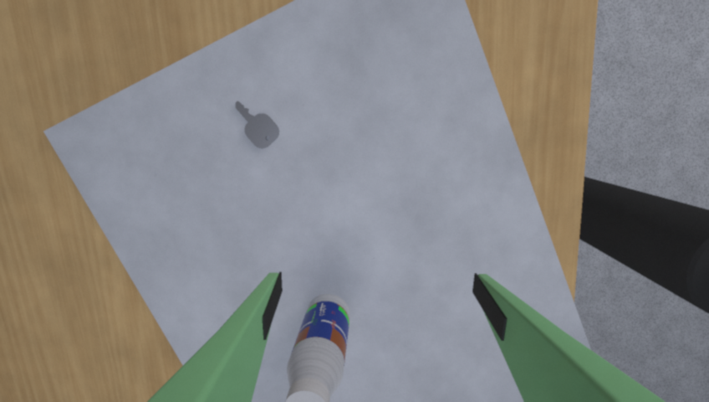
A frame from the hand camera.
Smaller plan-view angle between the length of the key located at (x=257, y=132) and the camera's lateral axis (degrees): 50
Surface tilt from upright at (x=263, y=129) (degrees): 90
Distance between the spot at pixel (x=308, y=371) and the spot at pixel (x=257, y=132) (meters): 0.21
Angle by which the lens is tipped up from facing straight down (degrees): 13
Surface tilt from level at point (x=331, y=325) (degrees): 90
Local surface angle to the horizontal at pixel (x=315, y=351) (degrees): 71
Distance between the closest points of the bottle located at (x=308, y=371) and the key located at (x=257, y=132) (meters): 0.15
